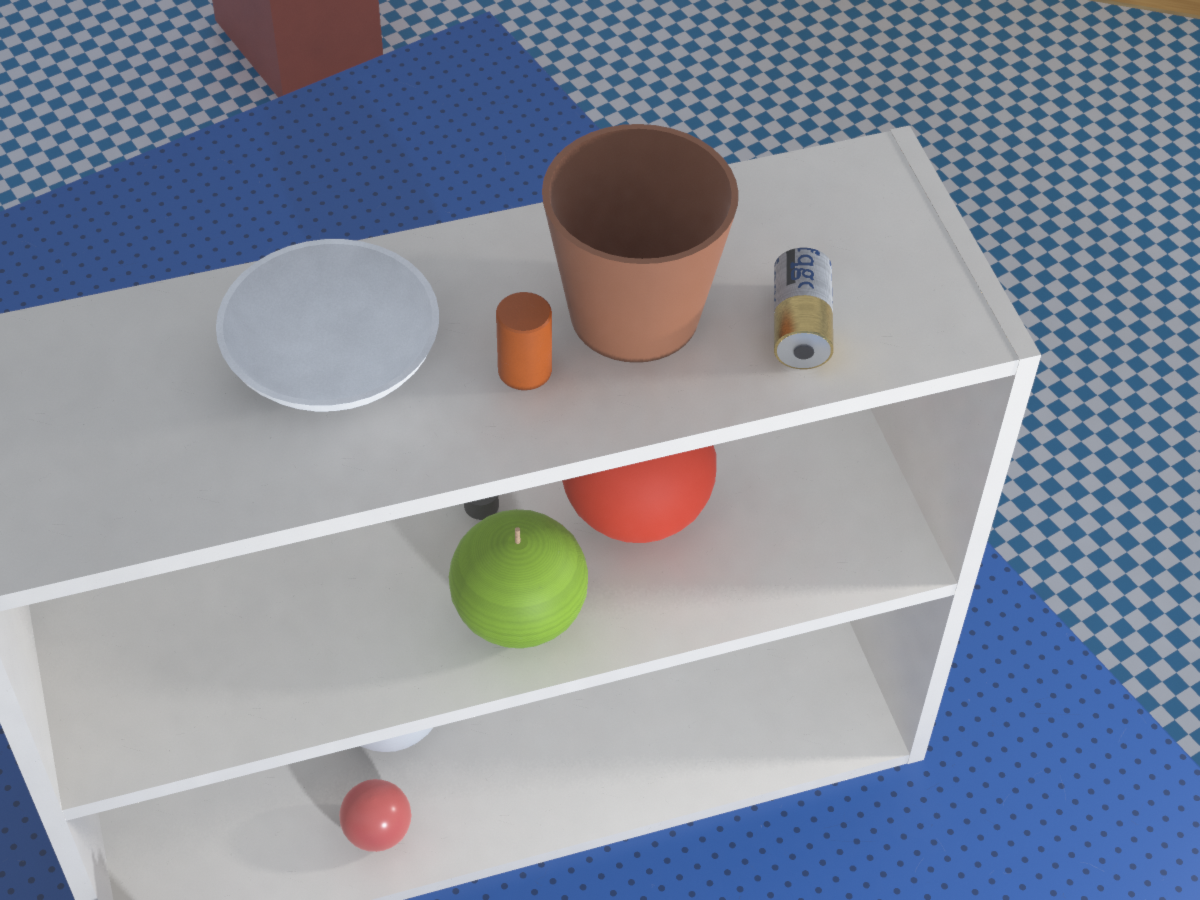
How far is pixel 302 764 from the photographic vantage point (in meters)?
1.172

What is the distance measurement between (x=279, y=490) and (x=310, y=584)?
0.191 metres

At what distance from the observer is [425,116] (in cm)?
152.1

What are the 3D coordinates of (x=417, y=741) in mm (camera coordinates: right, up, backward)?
(-104, -166, -1156)

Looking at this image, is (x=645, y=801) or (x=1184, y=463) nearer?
(x=645, y=801)

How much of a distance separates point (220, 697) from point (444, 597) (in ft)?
0.401

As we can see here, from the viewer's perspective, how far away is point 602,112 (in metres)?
2.542

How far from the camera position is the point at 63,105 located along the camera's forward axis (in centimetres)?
253.2

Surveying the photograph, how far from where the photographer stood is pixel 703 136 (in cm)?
251.8

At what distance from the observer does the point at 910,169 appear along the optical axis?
0.976 metres

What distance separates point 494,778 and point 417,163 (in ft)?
1.696

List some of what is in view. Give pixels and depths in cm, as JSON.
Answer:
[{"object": "bowl", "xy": [327, 324], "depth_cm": 90.4}, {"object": "battery", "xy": [803, 308], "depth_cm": 88.5}]

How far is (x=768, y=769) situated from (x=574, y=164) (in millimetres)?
442

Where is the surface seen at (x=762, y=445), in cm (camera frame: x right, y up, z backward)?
(8.8, 0.2, -109.6)

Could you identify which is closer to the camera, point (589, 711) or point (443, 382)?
point (443, 382)

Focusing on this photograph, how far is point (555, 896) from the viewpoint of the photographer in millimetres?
1135

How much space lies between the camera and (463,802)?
3.802 feet

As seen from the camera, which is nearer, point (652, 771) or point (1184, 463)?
point (652, 771)
